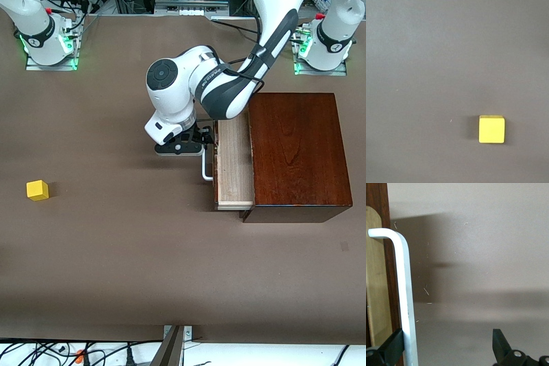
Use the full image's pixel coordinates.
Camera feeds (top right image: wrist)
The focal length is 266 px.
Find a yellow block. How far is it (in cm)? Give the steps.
Pixel: (491, 129)
Edges: (491, 115), (491, 143)
Size in pixels = 143 - 115 = 28 px
Actual size ~ 5.6 cm
Distance from the camera = focal length * actual size / size in pixels = 266 * 5.6 / 28 = 53.2 cm
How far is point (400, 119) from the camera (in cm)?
57.2
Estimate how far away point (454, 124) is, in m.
0.57
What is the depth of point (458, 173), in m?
0.59
